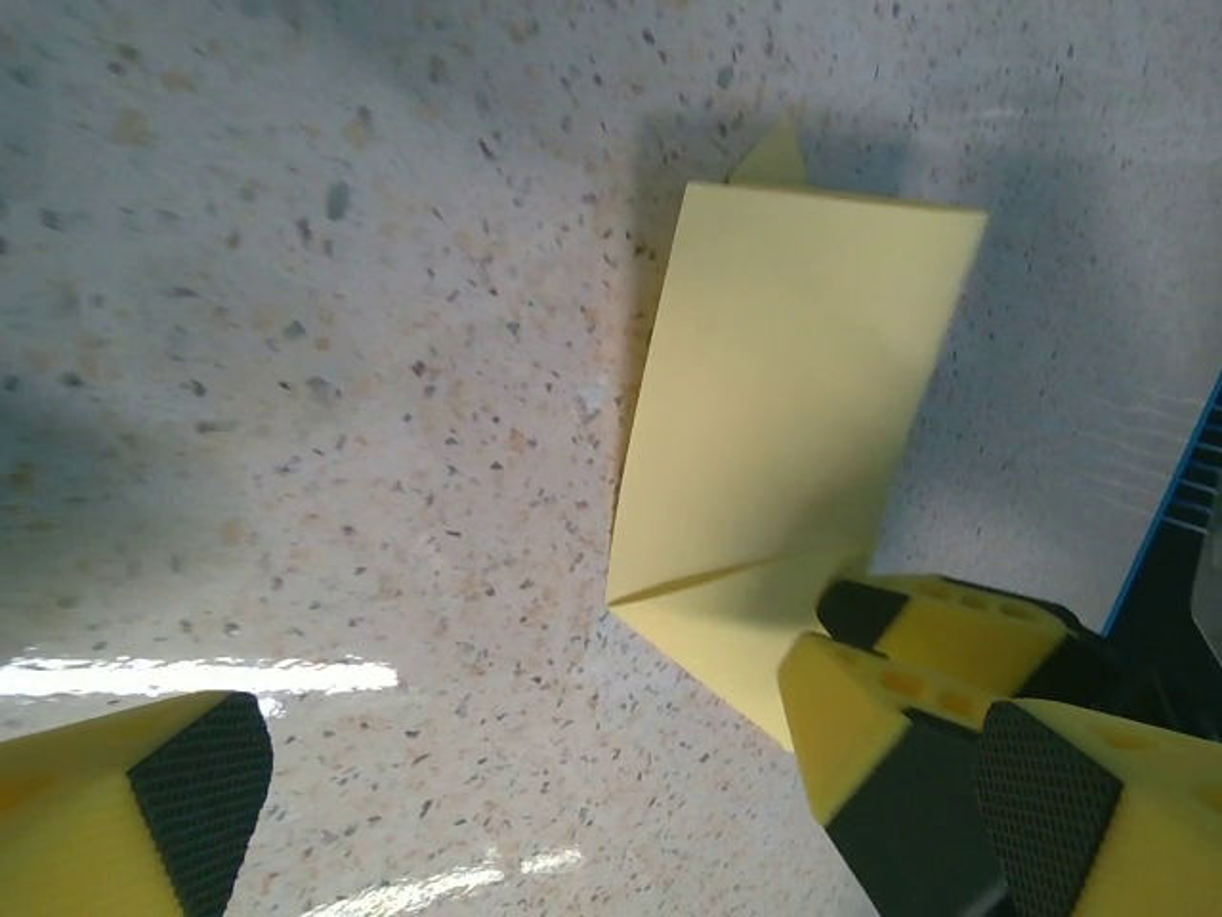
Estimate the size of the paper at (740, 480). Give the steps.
Physical size ~ 12.5 cm
Opposite edges: (678, 662), (839, 196)
Size in pixels = sqrt((839 - 678)**2 + (662 - 196)**2) = 493 px
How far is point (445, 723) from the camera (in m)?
0.156
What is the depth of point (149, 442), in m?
0.102
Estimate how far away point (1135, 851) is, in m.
0.066
